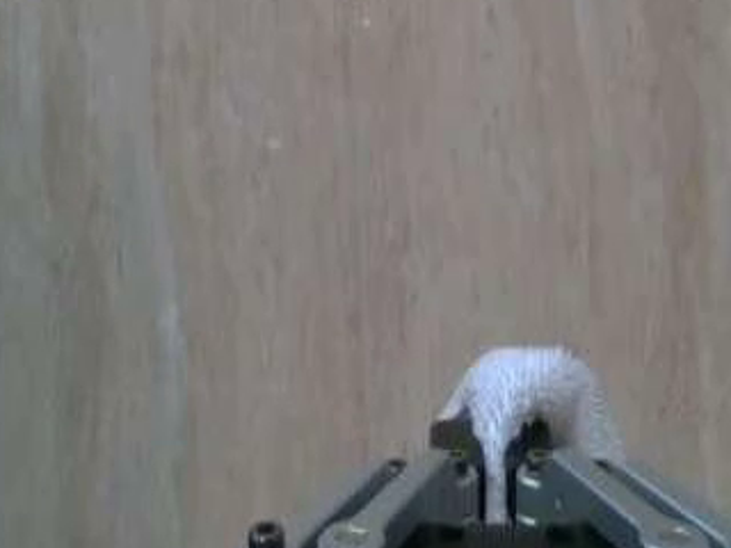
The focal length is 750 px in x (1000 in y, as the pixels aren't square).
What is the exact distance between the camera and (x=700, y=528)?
140 mm

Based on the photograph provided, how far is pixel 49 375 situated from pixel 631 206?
323mm

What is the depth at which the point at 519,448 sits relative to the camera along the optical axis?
0.630 ft

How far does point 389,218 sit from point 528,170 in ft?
0.26

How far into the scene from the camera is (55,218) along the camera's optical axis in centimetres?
42.5

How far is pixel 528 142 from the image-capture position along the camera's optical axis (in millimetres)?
393

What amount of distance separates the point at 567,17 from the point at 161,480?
0.29 meters

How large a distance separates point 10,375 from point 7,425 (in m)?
0.02

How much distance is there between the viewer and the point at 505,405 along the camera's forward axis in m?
0.20

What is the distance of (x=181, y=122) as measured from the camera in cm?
41.5

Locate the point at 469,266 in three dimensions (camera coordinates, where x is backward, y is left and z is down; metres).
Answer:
(-0.400, -0.058, -0.004)

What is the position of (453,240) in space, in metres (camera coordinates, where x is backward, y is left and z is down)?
(-0.400, -0.049, -0.014)

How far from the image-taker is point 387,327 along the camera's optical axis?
1.332 ft

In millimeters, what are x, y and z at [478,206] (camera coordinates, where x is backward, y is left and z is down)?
(-398, -63, -28)

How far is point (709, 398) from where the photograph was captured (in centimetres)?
38.7

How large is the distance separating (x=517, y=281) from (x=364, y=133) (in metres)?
0.10

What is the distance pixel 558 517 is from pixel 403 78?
0.857 feet

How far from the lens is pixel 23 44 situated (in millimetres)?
423
